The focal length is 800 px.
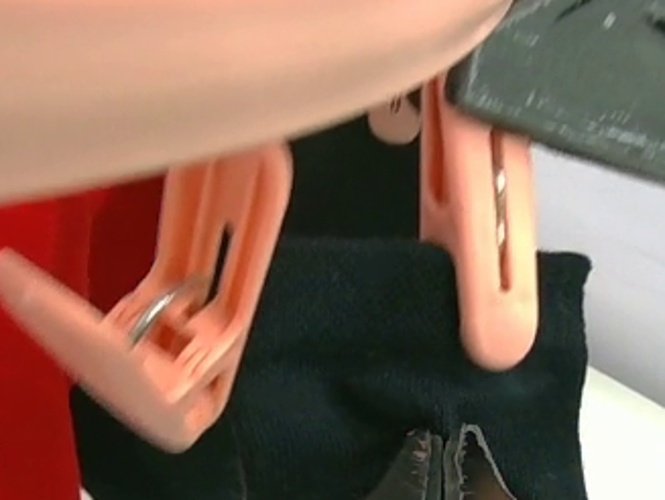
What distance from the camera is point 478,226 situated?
0.131 metres

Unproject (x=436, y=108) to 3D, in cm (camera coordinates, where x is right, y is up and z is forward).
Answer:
(1.7, 2.3, 13.2)

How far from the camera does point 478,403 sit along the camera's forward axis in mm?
145

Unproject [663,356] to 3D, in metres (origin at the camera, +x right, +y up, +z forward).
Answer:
(0.284, -0.090, 0.649)

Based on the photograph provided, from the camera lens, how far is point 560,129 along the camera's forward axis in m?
0.128

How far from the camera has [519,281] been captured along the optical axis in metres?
0.135

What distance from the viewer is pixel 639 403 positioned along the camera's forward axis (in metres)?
0.640

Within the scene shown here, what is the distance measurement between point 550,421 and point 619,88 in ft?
0.208

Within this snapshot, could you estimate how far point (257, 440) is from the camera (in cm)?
14.4

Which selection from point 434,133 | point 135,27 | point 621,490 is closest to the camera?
point 135,27

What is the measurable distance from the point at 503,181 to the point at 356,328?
3.6cm

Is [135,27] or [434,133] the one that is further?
[434,133]

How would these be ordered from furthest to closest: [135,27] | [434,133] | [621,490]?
[621,490]
[434,133]
[135,27]

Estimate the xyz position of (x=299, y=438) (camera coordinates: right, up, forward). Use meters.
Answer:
(-0.006, -0.034, 0.143)

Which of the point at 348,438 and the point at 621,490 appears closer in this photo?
the point at 348,438

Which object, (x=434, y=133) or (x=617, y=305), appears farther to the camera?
(x=617, y=305)

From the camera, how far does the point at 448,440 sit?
13.4 centimetres

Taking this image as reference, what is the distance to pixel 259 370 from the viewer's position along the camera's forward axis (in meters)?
0.143

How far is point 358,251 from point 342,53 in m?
0.064

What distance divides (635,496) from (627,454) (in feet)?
0.135

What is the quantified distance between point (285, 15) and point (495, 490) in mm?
68

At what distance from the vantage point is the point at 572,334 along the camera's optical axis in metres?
0.147
